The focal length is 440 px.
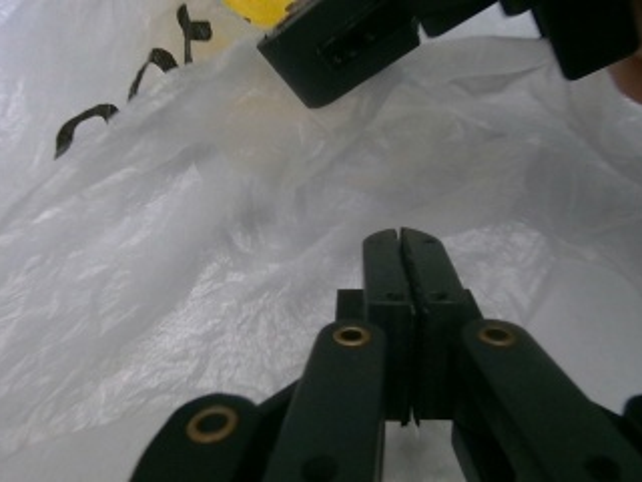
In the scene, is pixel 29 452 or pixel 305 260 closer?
pixel 29 452

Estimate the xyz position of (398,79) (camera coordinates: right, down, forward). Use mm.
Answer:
(35, -73, 195)

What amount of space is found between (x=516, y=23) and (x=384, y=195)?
5.89 inches

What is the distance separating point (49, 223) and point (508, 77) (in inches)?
7.90

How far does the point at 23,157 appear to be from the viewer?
6.58 inches

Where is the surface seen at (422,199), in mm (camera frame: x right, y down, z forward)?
(39, -16, 163)

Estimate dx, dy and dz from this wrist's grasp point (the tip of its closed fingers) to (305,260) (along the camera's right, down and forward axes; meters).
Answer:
(-0.023, -0.001, 0.031)

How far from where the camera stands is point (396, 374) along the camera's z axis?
0.079 metres

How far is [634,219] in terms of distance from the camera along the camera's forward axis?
15.6 cm

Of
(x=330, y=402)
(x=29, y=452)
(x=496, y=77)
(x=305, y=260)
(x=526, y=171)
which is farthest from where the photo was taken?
(x=496, y=77)

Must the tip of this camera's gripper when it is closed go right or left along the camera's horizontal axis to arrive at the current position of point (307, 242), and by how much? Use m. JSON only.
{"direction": "left", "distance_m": 0.022}

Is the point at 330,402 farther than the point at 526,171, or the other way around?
the point at 526,171

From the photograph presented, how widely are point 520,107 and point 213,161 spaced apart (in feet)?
0.447

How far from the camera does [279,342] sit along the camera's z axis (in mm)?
121

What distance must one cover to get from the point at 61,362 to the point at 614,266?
177mm

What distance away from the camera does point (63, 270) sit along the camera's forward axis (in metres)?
0.141

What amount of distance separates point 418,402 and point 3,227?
14.4cm

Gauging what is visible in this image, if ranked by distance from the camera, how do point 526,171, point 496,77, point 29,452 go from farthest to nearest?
point 496,77 > point 526,171 > point 29,452

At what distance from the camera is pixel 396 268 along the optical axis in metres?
0.091

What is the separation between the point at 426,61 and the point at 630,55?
99 millimetres

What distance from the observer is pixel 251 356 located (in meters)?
0.122

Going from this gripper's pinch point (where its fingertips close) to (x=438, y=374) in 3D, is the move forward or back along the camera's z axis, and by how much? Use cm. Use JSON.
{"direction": "back", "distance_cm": 3.5}

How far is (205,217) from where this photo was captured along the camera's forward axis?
153 millimetres

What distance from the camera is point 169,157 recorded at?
168mm

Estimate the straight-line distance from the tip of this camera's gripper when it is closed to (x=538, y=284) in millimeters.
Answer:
62

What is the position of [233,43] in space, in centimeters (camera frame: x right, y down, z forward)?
(-4.1, -9.3, 20.8)
